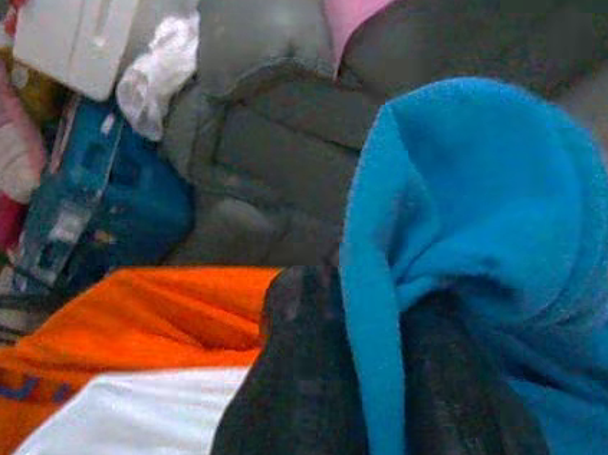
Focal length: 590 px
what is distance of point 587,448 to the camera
8.9cm
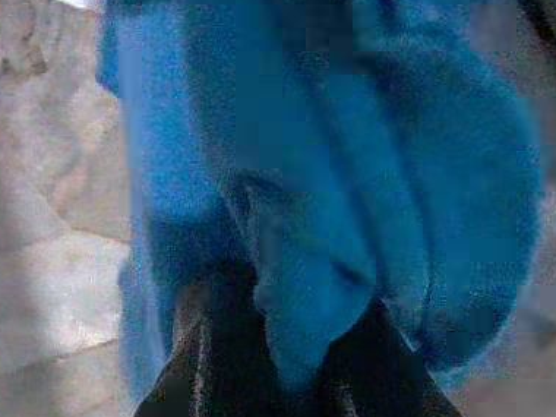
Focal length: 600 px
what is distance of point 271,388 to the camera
6.4cm
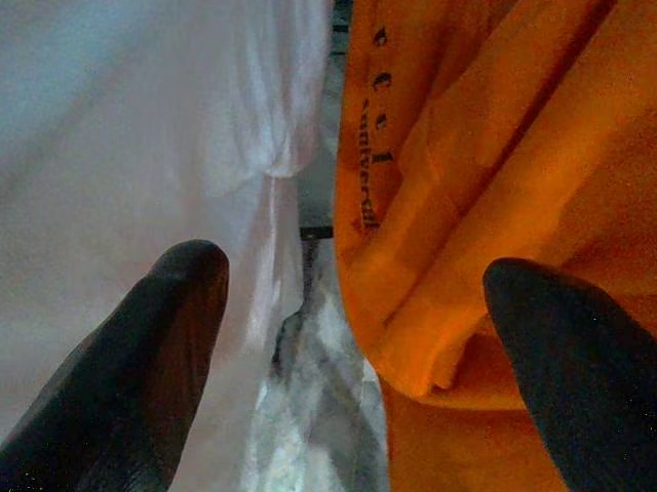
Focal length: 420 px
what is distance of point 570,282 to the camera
7.9cm
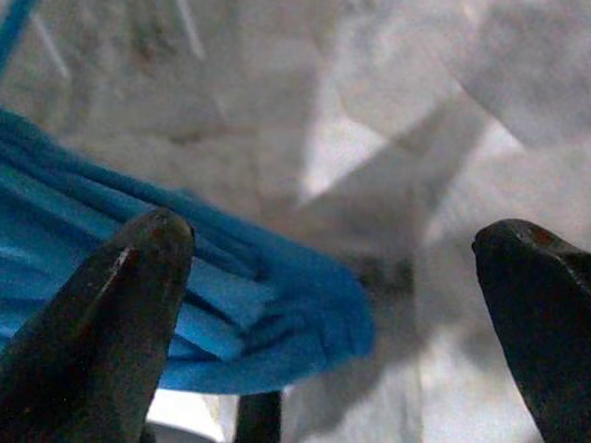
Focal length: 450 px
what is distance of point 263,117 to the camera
86.8cm
